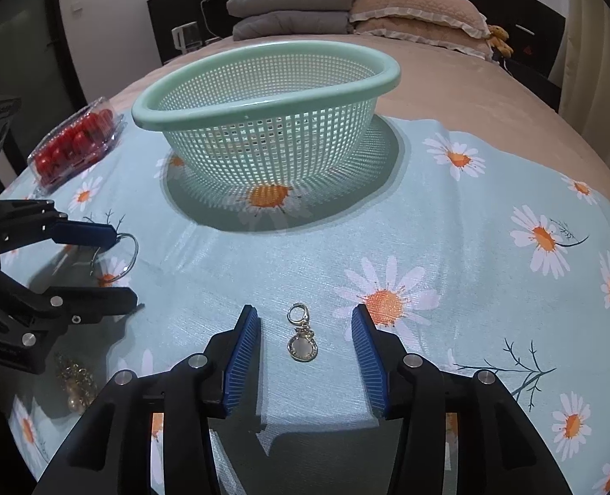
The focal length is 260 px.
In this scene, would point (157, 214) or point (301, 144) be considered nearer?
point (301, 144)

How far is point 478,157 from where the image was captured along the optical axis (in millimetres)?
182

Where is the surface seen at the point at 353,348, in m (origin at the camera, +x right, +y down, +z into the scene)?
(0.022, 0.046, 0.111)

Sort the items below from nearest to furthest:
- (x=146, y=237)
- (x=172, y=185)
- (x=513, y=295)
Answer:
(x=513, y=295), (x=146, y=237), (x=172, y=185)

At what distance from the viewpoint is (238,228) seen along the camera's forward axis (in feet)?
0.52

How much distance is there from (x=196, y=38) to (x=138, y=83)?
1046 mm

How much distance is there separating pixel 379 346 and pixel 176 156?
232 millimetres

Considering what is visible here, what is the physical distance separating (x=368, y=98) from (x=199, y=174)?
133mm

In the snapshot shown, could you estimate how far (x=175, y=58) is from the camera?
4.069 ft

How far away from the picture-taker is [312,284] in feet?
0.44

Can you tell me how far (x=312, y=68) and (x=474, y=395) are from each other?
0.30m

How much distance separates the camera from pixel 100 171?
22.5 cm

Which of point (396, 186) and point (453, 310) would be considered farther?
point (396, 186)

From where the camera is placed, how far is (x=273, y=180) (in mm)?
167

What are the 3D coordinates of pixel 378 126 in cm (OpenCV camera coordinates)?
(6.8, -11.2, 21.7)

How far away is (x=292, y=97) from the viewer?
0.10 m

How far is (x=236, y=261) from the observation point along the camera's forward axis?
144 millimetres

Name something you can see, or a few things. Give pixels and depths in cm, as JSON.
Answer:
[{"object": "daisy cloth", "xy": [450, 228], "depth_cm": 14.3}]
